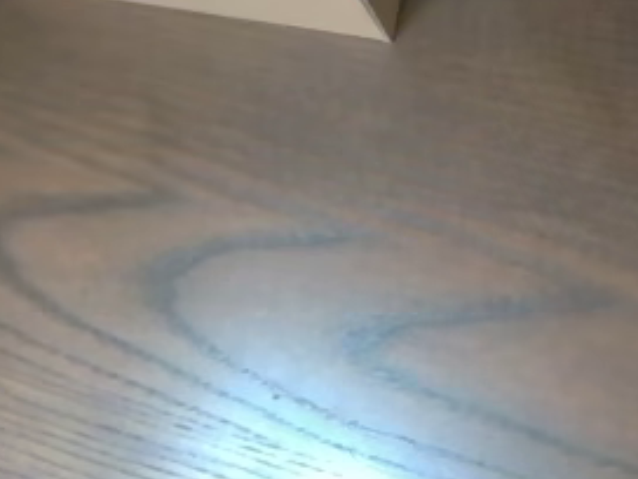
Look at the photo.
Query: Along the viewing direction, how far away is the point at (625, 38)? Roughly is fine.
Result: Approximately 12 inches
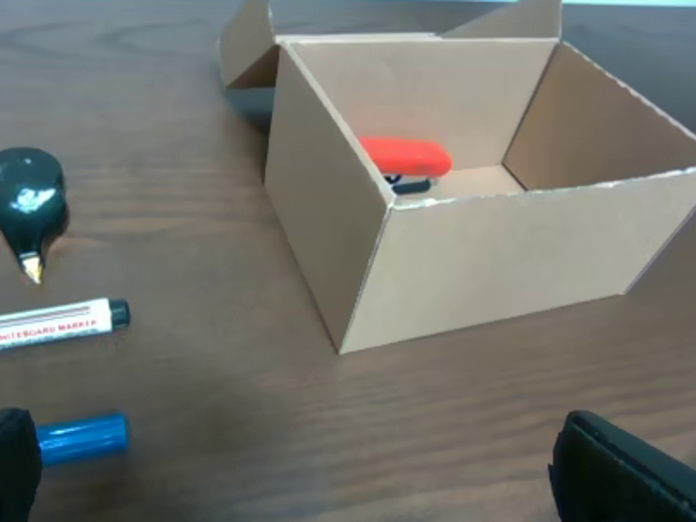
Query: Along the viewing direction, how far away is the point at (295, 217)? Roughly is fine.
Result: Approximately 12 inches
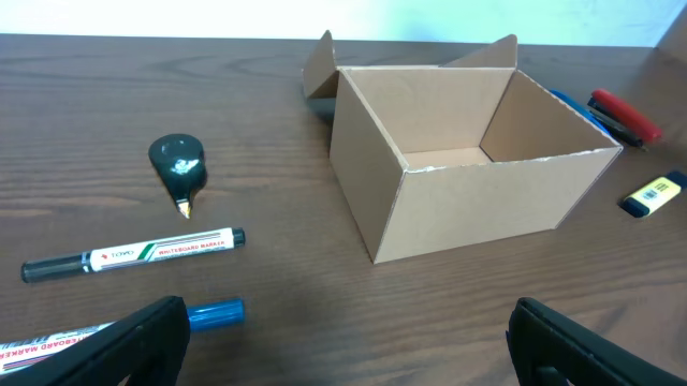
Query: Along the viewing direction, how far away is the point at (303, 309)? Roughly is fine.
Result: Approximately 10 inches
